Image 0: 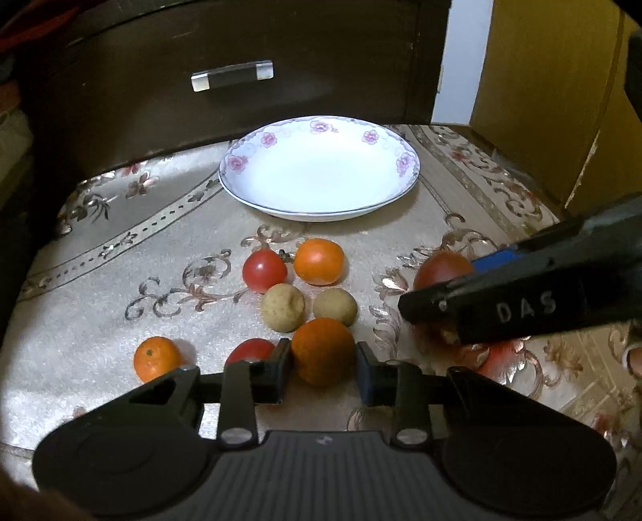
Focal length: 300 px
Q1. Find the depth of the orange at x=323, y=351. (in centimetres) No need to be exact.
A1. 14

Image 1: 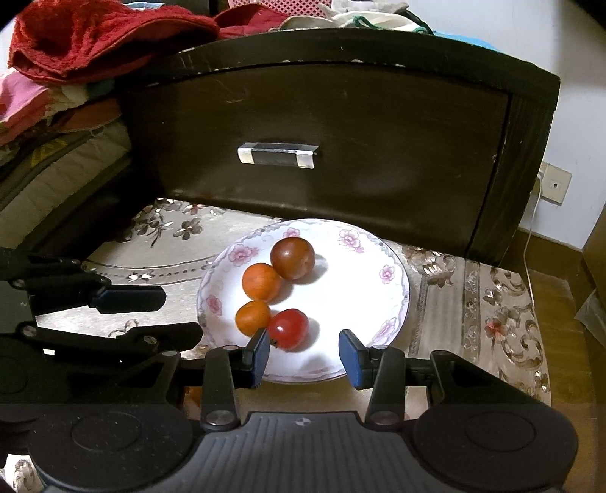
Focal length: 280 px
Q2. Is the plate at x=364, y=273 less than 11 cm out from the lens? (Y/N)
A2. N

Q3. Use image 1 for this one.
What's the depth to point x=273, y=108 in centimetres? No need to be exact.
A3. 26

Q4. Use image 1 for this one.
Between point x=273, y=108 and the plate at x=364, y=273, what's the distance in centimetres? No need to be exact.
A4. 19

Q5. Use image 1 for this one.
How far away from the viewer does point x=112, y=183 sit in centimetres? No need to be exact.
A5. 36

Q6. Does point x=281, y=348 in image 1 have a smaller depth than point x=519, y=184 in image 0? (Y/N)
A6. Y

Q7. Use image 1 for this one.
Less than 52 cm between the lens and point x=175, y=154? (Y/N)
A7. Y

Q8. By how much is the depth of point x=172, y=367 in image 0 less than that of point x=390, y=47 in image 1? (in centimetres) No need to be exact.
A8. 3

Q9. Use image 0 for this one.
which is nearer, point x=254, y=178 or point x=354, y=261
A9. point x=354, y=261

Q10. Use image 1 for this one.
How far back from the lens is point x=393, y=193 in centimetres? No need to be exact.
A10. 28

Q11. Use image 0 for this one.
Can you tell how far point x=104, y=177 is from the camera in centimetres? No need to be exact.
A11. 29

